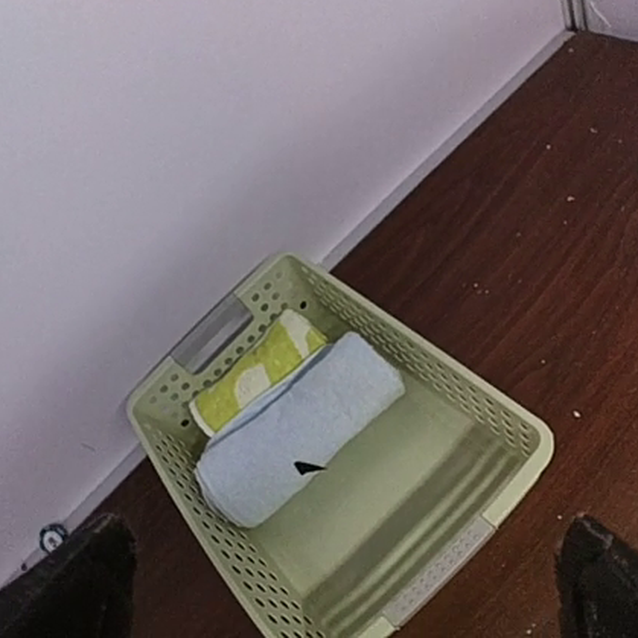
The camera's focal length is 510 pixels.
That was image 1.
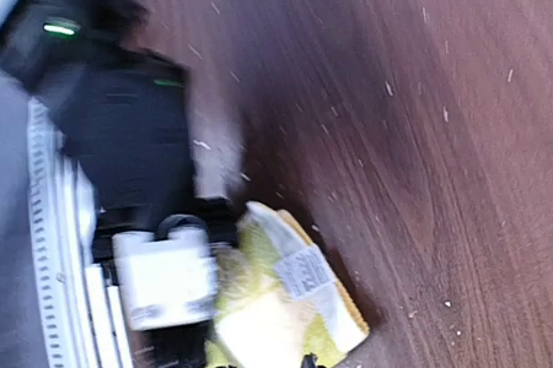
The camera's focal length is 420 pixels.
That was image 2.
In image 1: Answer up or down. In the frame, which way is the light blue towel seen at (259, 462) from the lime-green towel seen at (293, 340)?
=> down
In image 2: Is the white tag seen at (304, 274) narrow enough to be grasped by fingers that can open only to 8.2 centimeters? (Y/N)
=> Y
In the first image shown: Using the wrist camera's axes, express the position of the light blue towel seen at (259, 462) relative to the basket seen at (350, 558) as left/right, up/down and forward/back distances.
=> 7 centimeters to the left; 7 centimeters up; 2 centimeters forward
